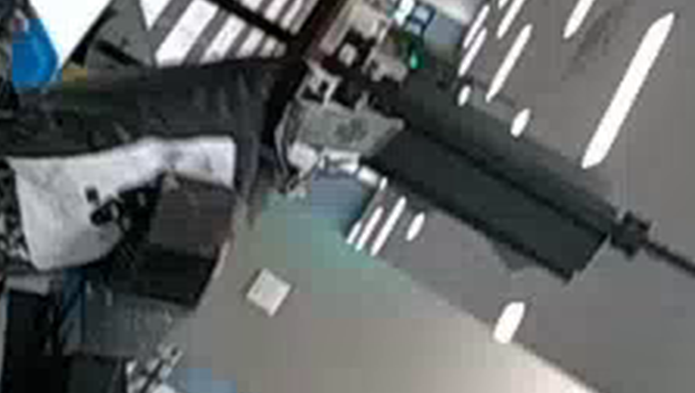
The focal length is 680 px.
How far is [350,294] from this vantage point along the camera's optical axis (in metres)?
2.47

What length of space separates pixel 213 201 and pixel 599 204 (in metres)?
1.89

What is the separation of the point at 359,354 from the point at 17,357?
221.2cm

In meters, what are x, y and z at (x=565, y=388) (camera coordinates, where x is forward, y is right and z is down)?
(2.472, 0.707, 0.634)

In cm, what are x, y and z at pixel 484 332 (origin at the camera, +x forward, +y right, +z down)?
(248.8, 45.4, 46.1)

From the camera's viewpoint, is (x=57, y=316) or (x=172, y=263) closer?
(x=172, y=263)

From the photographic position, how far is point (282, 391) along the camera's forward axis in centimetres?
235.2

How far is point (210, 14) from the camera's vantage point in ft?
13.00

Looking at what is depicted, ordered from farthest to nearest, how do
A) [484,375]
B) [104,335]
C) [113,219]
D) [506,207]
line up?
[484,375] → [506,207] → [104,335] → [113,219]

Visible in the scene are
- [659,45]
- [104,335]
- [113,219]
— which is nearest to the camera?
[113,219]

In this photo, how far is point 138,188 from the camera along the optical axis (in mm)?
194

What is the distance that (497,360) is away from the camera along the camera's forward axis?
246.4 centimetres

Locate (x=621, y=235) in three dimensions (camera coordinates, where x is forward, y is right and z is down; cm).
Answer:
(194.3, 70.6, 9.6)

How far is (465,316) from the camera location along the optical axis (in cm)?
249.4

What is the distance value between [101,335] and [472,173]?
1.79m

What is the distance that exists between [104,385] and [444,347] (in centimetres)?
229.2

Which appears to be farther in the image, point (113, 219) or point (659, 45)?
point (659, 45)

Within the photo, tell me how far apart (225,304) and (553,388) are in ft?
3.72

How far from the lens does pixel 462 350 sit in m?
2.46

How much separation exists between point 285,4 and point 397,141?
4.13 metres

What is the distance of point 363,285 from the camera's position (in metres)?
2.48

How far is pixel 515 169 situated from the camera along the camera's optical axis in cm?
193.3
